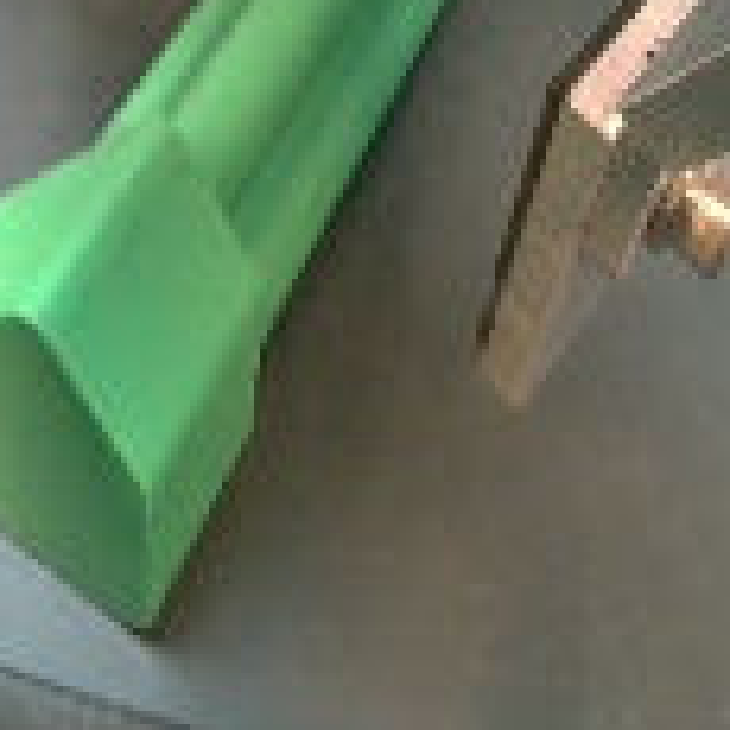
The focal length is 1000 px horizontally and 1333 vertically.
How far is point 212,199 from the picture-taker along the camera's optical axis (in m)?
0.110

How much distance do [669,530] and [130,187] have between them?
0.085m

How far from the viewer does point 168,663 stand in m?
0.124

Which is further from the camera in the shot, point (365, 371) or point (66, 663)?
point (365, 371)

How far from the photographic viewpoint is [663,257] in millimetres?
167

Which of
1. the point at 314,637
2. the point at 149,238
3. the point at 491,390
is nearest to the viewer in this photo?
the point at 149,238

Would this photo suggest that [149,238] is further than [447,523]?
No

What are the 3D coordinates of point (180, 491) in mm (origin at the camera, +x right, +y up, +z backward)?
(-21, -11, -111)

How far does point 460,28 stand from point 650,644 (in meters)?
0.089

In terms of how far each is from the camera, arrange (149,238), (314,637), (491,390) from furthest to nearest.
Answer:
(491,390) > (314,637) > (149,238)

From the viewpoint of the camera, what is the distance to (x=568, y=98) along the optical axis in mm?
108

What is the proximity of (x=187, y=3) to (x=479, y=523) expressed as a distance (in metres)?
0.088

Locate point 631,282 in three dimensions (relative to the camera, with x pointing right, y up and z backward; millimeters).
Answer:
(41, 10, -164)

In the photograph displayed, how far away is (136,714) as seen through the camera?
114 millimetres

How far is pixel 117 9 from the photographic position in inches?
6.81

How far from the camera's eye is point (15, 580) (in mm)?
125

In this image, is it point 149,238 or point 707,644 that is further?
point 707,644

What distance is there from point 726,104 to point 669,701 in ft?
0.198

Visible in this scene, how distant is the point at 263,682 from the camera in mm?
126

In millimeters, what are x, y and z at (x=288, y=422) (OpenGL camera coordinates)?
(-11, -6, -142)

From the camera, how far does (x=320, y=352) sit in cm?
14.8

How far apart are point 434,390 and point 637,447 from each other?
3.0 centimetres
